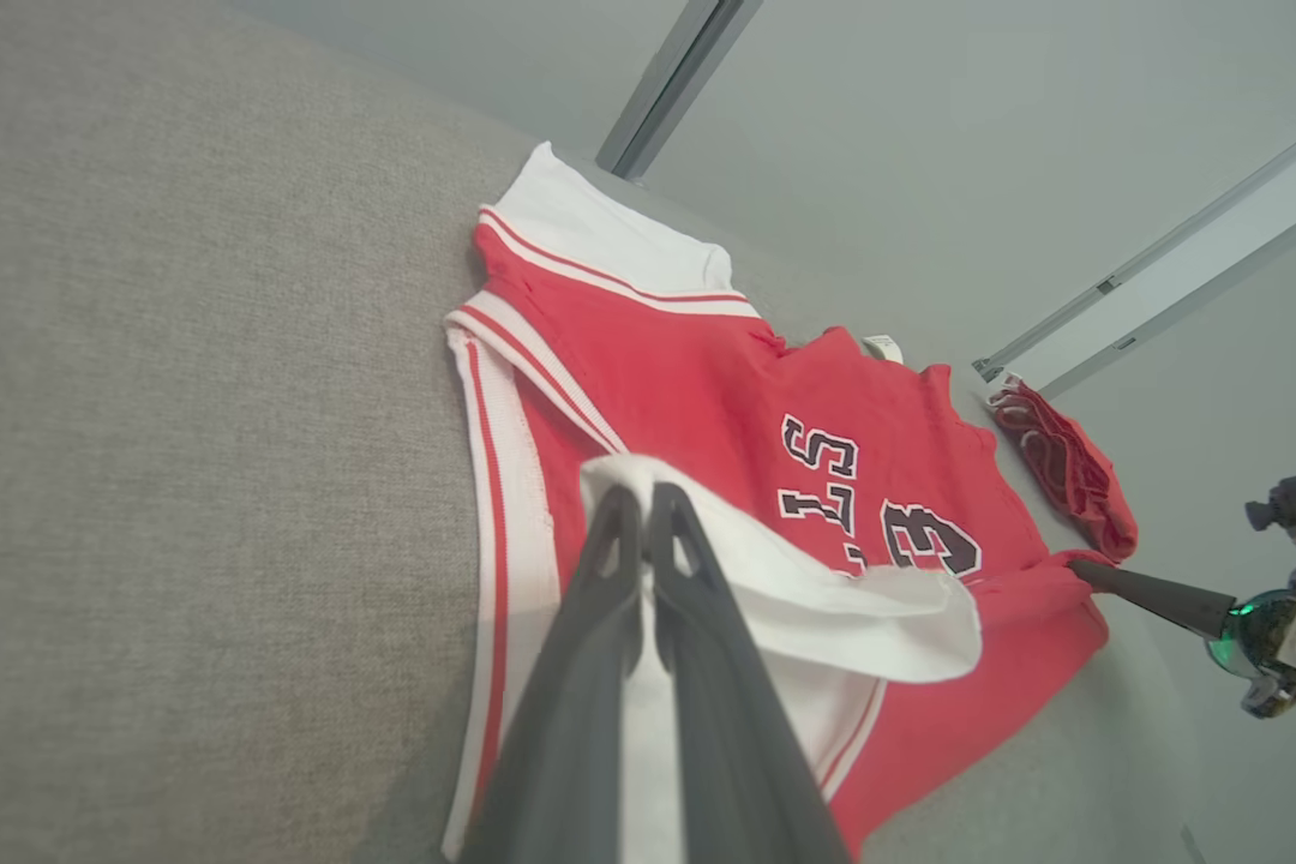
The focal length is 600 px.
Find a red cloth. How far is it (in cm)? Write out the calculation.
Position in the image: (1074, 472)
Edges: (1002, 390), (1136, 547)
Size in pixels = sqrt((1136 - 1002)**2 + (547 - 390)**2) = 206 px
Real size ~ 17.4 cm
Distance from the camera = focal length * real size / size in pixels = 600 * 17.4 / 206 = 50.7 cm
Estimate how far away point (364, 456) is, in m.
0.162
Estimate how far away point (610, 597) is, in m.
0.077
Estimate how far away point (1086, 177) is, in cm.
87.0
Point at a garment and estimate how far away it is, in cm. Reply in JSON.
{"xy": [622, 358], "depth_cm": 23.8}
